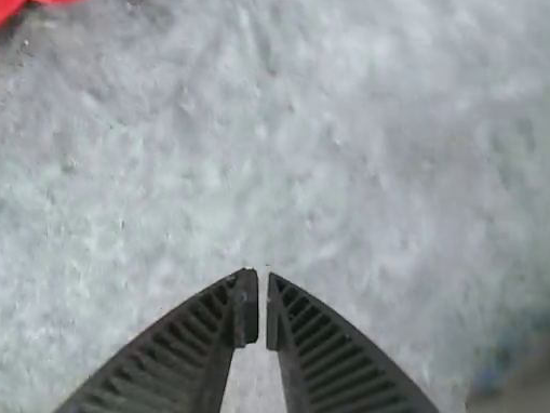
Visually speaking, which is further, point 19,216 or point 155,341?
point 19,216

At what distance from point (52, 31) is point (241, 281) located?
0.354 ft

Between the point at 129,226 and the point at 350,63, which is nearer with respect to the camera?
the point at 350,63

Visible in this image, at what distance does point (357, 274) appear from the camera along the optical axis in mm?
198

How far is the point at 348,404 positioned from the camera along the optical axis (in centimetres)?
8.7

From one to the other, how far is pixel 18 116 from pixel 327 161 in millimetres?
111

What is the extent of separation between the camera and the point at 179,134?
0.585 ft

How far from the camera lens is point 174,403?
86 millimetres

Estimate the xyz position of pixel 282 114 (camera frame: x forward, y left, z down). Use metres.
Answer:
(0.175, -0.003, -0.033)

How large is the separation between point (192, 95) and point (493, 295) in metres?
0.145

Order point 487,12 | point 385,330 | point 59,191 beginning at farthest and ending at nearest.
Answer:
point 385,330
point 59,191
point 487,12

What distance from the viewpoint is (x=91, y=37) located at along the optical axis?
0.167m

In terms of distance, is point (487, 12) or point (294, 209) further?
point (294, 209)

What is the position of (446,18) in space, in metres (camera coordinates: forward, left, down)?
(0.162, -0.058, -0.063)

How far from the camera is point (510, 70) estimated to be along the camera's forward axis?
168 mm

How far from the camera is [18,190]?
187 millimetres

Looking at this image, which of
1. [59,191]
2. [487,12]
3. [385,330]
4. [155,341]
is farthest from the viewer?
[385,330]

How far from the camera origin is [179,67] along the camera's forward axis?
0.170 metres

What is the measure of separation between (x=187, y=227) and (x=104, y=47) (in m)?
0.071

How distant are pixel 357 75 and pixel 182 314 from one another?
0.103 metres

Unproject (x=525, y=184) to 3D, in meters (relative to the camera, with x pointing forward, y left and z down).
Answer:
(0.183, -0.095, -0.008)

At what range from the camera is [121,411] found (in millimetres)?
83

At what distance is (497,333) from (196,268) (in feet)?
0.433
